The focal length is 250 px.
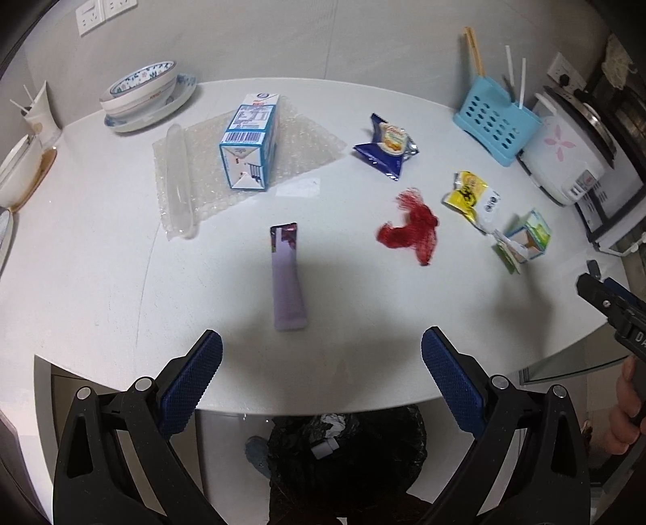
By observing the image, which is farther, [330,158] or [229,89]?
[229,89]

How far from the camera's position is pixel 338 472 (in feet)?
1.377

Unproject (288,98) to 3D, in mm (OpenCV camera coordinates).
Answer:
(-56, -289, 358)

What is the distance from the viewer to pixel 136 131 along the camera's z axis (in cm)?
29.7

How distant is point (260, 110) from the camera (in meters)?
0.221

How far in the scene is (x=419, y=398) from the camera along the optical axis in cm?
18.9

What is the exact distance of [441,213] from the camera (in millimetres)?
283

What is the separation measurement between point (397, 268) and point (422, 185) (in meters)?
0.136

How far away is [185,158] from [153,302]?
0.194 metres

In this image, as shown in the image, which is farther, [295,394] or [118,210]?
[118,210]

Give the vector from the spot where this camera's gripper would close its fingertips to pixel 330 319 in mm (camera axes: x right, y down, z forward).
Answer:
(9, 12, 82)

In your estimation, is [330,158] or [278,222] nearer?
[278,222]

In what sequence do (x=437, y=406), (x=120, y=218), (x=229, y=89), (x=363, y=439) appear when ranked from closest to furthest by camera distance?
(x=120, y=218) → (x=229, y=89) → (x=363, y=439) → (x=437, y=406)

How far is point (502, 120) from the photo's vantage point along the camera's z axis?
0.315 meters

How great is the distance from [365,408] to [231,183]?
0.254 metres

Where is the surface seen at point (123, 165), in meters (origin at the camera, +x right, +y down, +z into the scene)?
(-0.295, -0.149, 0.262)

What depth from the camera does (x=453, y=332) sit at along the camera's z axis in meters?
0.219

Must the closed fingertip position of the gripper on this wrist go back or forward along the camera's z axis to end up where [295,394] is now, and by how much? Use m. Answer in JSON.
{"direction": "forward", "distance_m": 0.052}

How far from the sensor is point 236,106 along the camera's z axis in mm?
336

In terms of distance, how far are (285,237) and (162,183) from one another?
7.19 inches

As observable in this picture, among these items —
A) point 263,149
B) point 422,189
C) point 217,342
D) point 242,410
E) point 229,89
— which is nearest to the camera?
point 217,342

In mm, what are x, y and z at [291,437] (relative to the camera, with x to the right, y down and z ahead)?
(-51, 301, 357)

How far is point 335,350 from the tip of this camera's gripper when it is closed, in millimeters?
81

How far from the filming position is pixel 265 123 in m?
0.211

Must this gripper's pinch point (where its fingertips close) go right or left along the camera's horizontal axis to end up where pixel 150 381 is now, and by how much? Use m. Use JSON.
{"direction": "left", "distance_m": 0.057}

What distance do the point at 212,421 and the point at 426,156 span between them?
109.3 cm

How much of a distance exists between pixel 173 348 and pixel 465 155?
503 millimetres
